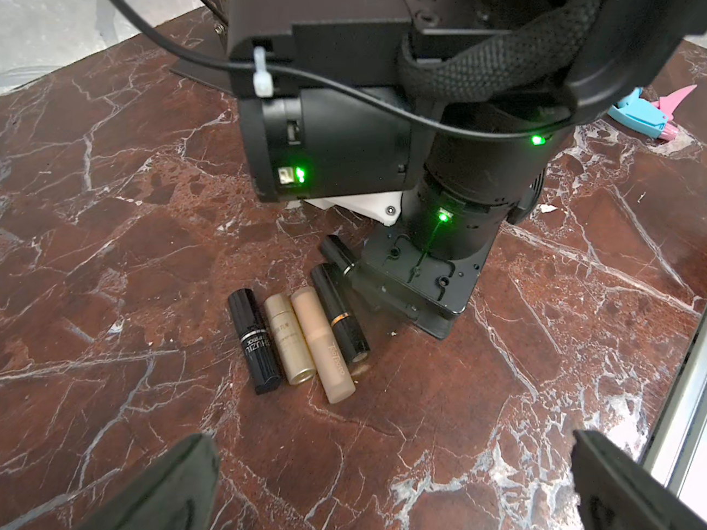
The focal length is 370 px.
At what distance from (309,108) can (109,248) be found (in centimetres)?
31.8

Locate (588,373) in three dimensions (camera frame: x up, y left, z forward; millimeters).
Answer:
(-77, -180, 266)

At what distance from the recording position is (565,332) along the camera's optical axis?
0.282 metres

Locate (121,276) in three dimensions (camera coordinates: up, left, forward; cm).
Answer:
(-0.8, 19.7, 33.7)

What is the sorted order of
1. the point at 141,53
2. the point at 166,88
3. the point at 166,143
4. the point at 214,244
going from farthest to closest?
1. the point at 141,53
2. the point at 166,88
3. the point at 166,143
4. the point at 214,244

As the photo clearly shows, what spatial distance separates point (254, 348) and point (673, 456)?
0.300m

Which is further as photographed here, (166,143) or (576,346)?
(166,143)

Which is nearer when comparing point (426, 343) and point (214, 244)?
point (426, 343)

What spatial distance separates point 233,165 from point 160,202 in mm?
76

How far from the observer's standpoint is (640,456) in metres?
0.239

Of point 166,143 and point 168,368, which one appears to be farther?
point 166,143

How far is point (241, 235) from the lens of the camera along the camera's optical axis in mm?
349

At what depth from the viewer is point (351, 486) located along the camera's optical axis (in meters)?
0.248

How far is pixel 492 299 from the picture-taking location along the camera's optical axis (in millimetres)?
300

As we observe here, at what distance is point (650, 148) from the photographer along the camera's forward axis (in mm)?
369

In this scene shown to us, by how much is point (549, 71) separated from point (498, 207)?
7.1 cm

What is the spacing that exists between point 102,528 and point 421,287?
0.519ft

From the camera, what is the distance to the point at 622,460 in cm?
7.6

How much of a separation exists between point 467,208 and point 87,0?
59.5cm

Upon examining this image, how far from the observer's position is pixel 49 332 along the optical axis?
317 mm

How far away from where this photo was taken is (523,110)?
112 millimetres

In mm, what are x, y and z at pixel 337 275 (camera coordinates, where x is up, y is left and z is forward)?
(-8, 12, 315)

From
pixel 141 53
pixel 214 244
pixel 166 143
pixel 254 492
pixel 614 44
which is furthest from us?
pixel 141 53
